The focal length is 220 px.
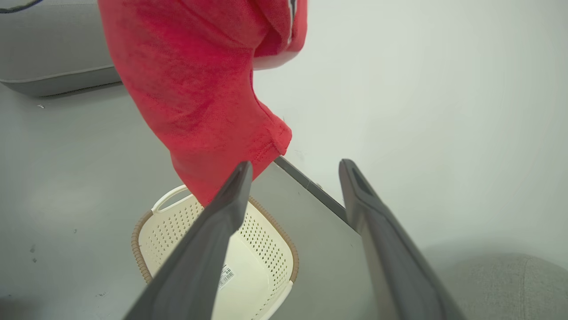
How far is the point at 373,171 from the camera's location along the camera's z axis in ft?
1.679

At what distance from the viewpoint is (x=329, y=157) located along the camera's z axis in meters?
0.597

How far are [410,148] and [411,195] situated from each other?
0.340 feet

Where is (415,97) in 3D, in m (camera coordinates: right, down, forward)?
(0.240, -0.112, 0.400)

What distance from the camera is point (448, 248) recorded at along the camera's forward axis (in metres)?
0.439

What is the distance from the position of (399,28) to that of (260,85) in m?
0.435

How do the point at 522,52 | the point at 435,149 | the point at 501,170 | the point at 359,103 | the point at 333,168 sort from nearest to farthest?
the point at 522,52 < the point at 501,170 < the point at 435,149 < the point at 359,103 < the point at 333,168

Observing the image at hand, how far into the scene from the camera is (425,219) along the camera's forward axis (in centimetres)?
45.7

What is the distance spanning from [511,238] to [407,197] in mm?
173

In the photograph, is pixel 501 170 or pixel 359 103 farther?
pixel 359 103

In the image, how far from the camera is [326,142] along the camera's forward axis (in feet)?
1.929

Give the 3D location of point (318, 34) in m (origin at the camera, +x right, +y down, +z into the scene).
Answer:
(0.080, -0.286, 0.505)

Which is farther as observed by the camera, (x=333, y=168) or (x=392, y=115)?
(x=333, y=168)

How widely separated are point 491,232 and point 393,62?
1.145 ft

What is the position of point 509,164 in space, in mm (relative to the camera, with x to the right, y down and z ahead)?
(348, 9, 329)

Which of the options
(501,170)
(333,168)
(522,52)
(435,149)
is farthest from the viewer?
(333,168)

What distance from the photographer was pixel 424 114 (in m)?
0.397

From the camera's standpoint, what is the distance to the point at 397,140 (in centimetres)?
44.8

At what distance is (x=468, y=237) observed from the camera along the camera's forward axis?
0.404 m

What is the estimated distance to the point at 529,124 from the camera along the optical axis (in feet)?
0.978

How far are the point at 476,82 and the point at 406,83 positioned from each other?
0.104m

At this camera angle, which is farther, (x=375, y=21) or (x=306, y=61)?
(x=306, y=61)

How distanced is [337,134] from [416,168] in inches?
7.57
